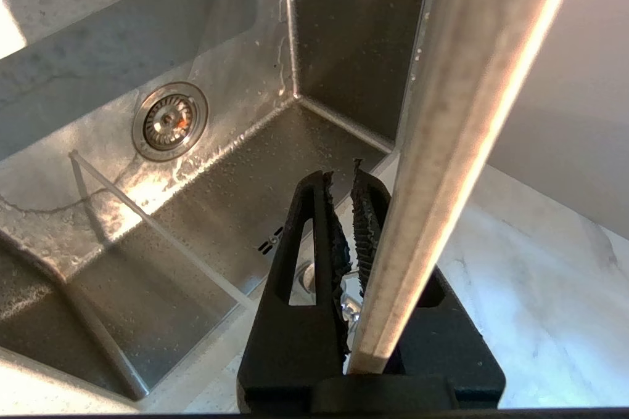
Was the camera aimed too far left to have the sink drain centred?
no
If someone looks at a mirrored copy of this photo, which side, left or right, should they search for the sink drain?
right
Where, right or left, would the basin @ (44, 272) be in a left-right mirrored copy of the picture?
right
